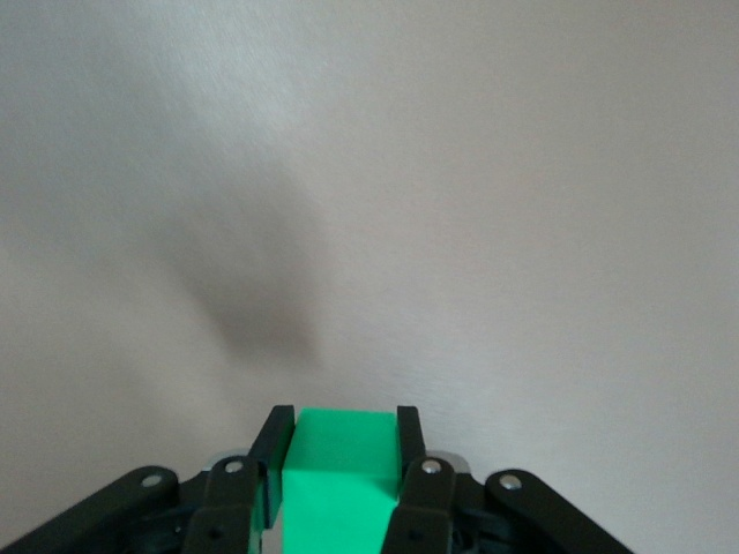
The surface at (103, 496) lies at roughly 4 in from the camera.
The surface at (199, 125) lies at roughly 8 in from the camera.
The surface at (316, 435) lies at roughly 6 in from the camera.
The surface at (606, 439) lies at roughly 10 in from the camera.
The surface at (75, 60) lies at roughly 8 in from the camera.
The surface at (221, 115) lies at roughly 8 in from the camera.
